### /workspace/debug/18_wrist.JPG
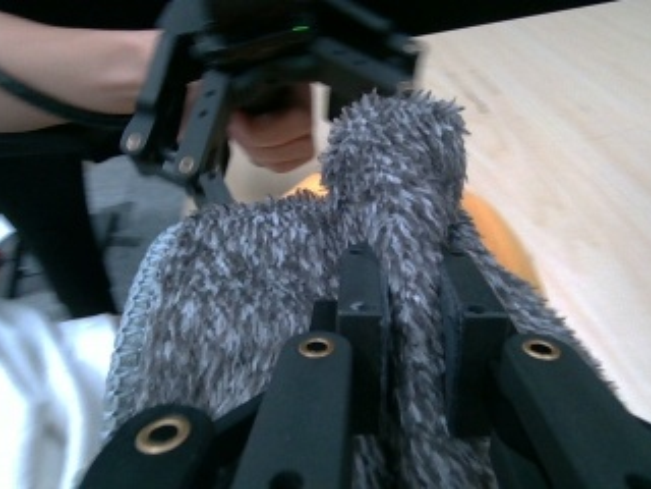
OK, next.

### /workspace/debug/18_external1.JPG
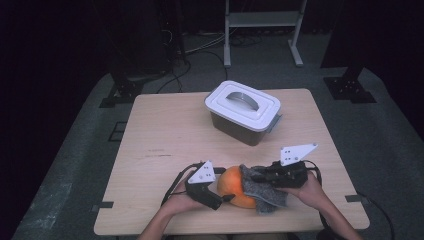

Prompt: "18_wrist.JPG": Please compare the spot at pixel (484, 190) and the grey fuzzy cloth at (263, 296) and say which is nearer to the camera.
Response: the grey fuzzy cloth at (263, 296)

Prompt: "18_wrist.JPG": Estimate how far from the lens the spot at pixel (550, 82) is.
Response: ~407 millimeters

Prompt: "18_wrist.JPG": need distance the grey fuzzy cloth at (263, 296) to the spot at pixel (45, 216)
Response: ~405 millimeters

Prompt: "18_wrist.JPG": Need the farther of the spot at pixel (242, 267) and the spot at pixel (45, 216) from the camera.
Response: the spot at pixel (45, 216)

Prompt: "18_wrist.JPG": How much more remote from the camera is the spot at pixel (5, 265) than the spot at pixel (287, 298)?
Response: ~1247 millimeters

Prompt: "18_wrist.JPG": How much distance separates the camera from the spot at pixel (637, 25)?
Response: ~471 millimeters

